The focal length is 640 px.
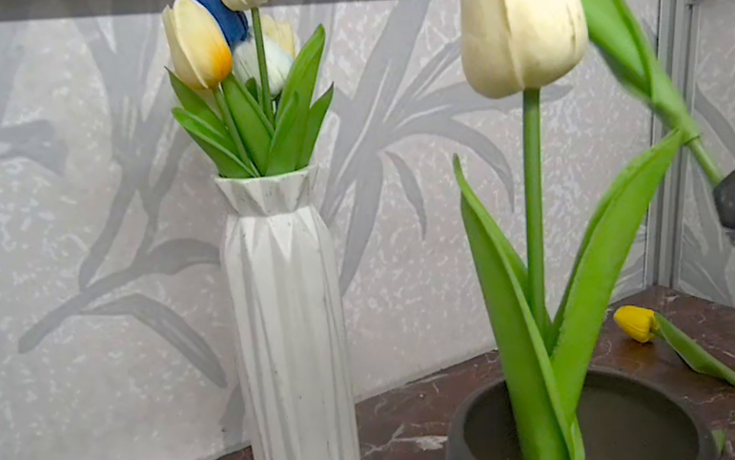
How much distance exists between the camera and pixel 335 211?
0.640m

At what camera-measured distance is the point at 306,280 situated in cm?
43.1

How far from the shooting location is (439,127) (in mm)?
686

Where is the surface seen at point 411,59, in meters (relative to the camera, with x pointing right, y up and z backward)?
(0.045, 0.152, -0.659)

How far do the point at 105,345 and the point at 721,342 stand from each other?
0.612 metres

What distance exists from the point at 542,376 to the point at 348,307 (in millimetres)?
500

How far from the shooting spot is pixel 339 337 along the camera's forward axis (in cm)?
46.2

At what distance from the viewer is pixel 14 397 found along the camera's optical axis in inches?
20.39

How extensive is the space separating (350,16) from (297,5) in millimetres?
52

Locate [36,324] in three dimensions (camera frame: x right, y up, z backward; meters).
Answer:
(-0.264, -0.074, -0.520)

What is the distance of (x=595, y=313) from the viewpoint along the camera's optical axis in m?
0.179

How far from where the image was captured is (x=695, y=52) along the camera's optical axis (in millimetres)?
798

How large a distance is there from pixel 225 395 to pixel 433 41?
384 mm

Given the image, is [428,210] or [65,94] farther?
[428,210]

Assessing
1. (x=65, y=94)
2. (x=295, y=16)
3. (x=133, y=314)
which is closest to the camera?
(x=65, y=94)

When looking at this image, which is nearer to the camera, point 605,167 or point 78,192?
point 78,192

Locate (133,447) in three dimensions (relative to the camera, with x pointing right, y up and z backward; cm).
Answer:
(-20.9, -18.4, -56.7)

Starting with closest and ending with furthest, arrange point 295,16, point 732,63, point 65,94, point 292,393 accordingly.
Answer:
point 292,393 → point 65,94 → point 295,16 → point 732,63

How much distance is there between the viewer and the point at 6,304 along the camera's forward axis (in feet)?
1.668

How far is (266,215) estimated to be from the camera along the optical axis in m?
0.423

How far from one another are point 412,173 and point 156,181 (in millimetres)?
255

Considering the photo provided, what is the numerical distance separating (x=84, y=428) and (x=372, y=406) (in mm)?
259

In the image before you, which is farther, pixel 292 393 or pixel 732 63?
pixel 732 63
